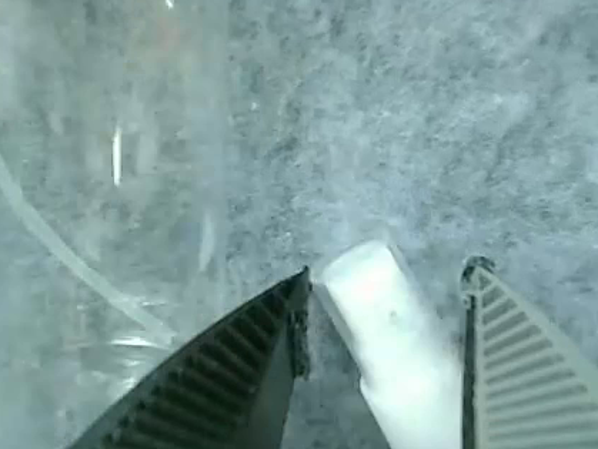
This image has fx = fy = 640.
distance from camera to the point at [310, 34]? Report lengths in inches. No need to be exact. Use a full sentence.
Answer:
From where the picture was taken, the point at [310, 34] is about 5 inches away.
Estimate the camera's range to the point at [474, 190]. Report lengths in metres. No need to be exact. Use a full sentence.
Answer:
The point at [474, 190] is at a depth of 0.13 metres.
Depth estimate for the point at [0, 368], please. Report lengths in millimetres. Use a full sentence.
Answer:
Along the camera's viewing axis, the point at [0, 368] is 141 millimetres out.
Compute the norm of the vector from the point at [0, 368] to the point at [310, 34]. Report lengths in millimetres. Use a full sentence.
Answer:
The segment joining the point at [0, 368] and the point at [310, 34] has a length of 95 millimetres.
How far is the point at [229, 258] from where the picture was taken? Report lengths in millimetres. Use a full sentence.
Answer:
The point at [229, 258] has a depth from the camera of 132 millimetres.
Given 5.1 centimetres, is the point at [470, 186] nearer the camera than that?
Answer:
no
